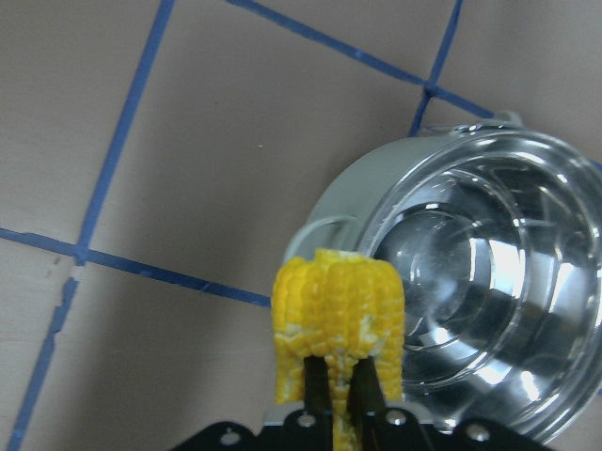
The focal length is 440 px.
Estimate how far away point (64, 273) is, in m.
0.348
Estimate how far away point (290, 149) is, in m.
0.387
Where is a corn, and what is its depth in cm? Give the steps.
Location: (337, 303)
Endpoints: (276, 349), (401, 349)
Size in the image = 401 − 276 = 125 px
Actual size ≈ 4.5 cm
Depth = focal length × actual size ÷ size in the image = 440 × 4.5 ÷ 125 = 15.8 cm
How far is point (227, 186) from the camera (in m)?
0.376
